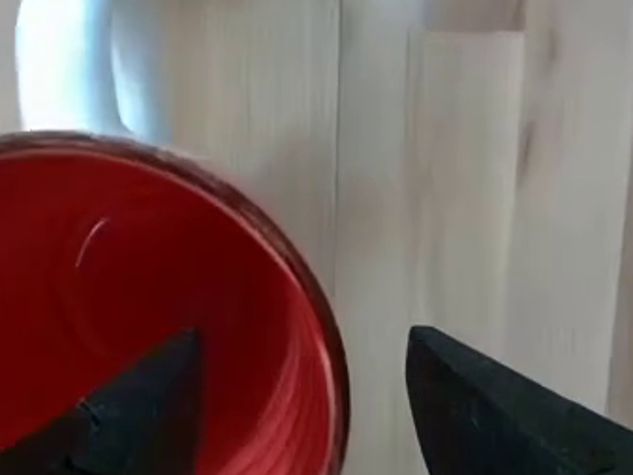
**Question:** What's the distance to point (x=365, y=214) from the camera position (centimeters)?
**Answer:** About 24.3 centimeters from the camera.

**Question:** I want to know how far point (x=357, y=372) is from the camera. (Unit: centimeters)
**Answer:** 25.1 centimeters or so.

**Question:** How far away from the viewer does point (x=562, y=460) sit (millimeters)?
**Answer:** The depth is 65 millimeters.

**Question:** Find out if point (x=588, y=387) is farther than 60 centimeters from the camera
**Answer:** No.

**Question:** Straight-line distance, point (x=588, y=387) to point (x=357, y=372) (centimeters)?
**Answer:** ~9.5 centimeters

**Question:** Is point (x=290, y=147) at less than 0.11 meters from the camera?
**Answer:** No.

